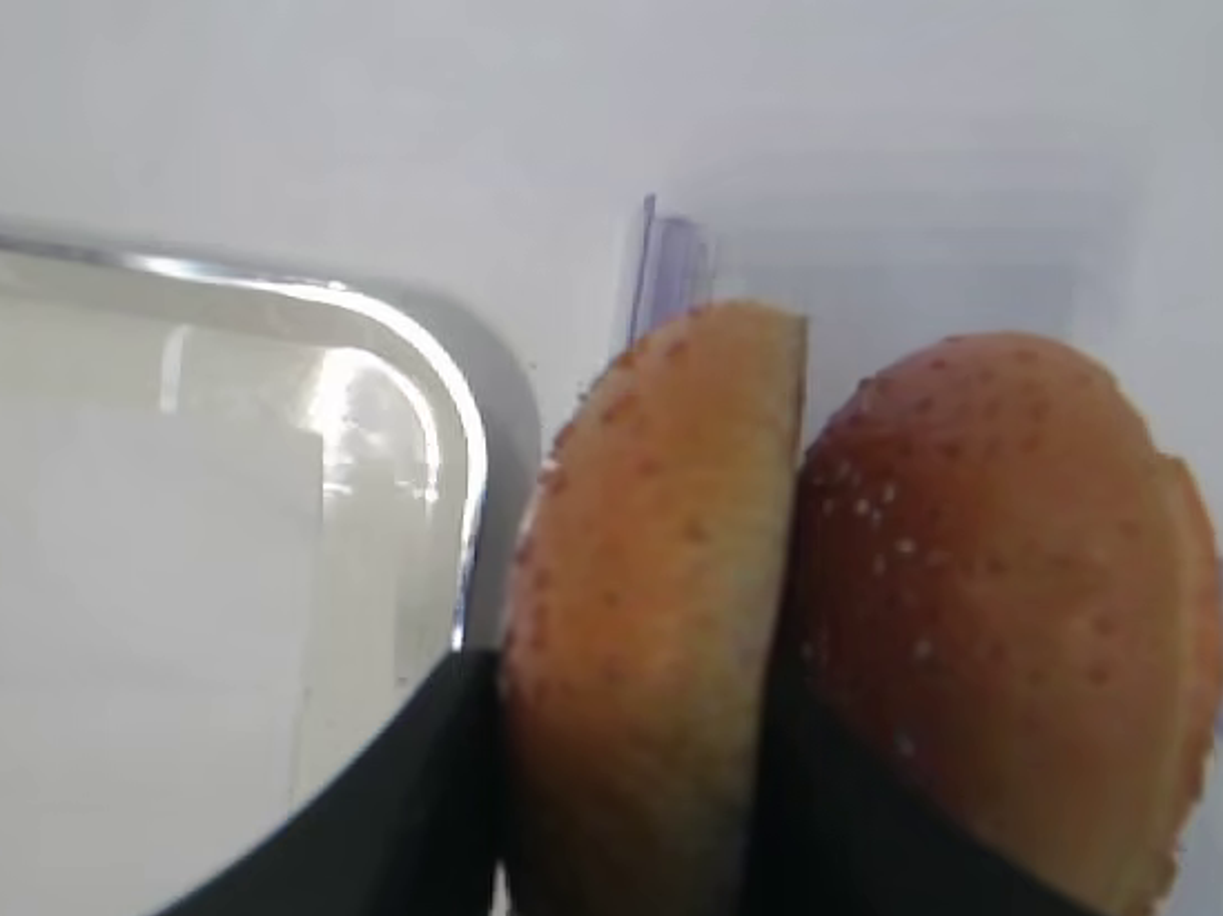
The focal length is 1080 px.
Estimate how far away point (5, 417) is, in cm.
20.3
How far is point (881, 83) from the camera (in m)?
0.20
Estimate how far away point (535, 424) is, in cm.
20.6
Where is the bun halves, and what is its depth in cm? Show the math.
Position in the image: (856, 647)
Endpoints: (827, 425), (1210, 745)
Size in the image = √((1210 − 827)² + (745 − 425)²) = 499 px
Real size ≈ 6.2 cm
Depth = focal length × real size / size in the image = 1080 × 6.2 / 499 = 13.4 cm
